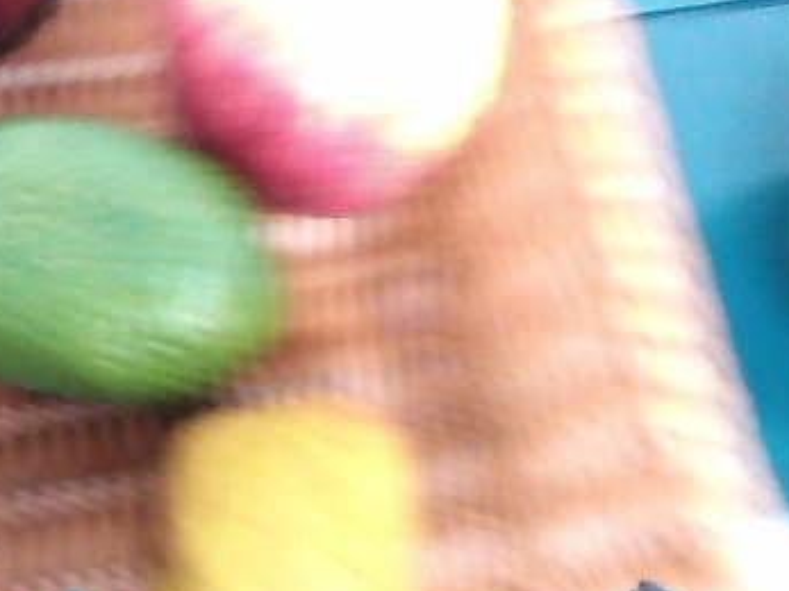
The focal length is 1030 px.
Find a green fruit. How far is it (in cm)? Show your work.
Position in the image: (82, 255)
Endpoints: (78, 119), (78, 396)
Span in the image = 396 - 119 = 277 px
Physical span ≈ 5.8 cm
Depth = focal length × physical span / span in the image = 1030 × 5.8 / 277 = 21.6 cm
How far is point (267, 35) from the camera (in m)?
0.203
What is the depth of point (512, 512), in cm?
24.6
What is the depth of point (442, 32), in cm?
20.8
